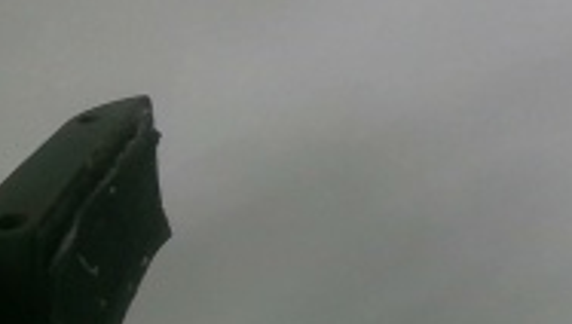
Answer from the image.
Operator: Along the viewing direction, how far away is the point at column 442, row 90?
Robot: 17.8 centimeters from the camera.
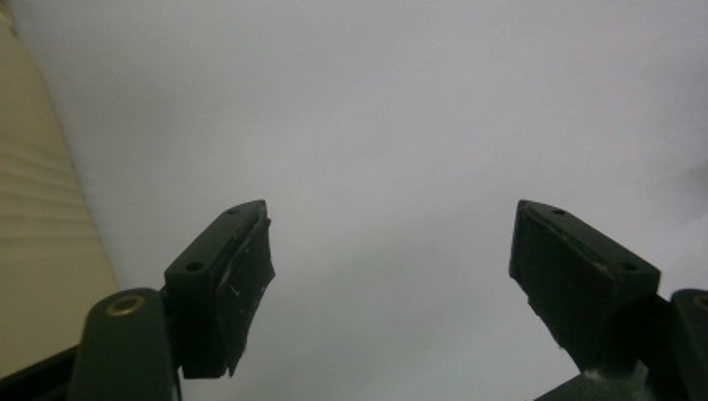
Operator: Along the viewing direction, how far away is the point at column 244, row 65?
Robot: 23.7 centimeters from the camera.
